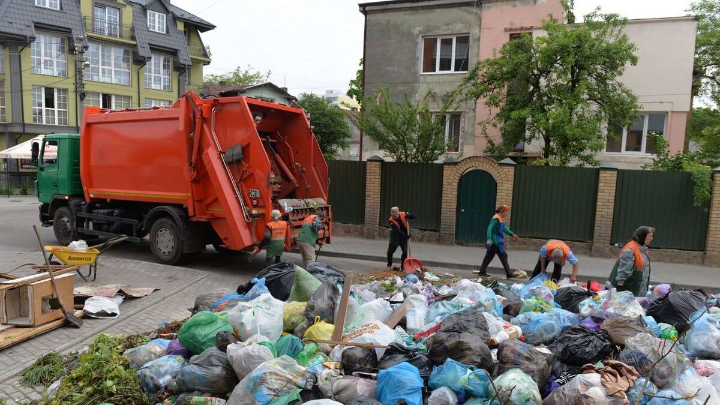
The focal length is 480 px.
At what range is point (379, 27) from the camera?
17.2 meters

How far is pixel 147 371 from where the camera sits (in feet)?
11.9

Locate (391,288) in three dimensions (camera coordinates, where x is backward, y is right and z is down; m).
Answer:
(-6.75, 0.45, 1.21)

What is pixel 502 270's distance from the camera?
9469mm

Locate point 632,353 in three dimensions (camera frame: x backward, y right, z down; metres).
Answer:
(-3.51, 2.01, 1.11)

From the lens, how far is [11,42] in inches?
1090

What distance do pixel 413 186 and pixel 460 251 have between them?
2.19m

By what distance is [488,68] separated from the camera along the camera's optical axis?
1302 centimetres

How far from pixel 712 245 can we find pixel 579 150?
3.53 meters

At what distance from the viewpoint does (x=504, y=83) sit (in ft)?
42.0

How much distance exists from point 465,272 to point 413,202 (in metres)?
3.46

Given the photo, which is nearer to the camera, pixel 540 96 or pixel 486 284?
pixel 486 284

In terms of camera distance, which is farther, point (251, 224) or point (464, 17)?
point (464, 17)

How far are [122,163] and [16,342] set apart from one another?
201 inches

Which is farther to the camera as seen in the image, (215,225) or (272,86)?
(272,86)

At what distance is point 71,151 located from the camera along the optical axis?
391 inches

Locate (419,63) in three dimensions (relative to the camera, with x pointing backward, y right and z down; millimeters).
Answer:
(-16922, 2116, -4913)

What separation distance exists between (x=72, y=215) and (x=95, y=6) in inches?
1083

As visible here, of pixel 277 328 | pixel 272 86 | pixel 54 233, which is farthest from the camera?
pixel 272 86

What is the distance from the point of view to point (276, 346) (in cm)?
389

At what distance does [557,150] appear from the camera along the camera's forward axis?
1231 centimetres

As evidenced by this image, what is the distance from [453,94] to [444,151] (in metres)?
1.58

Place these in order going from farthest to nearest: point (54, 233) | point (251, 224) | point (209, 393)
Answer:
1. point (54, 233)
2. point (251, 224)
3. point (209, 393)
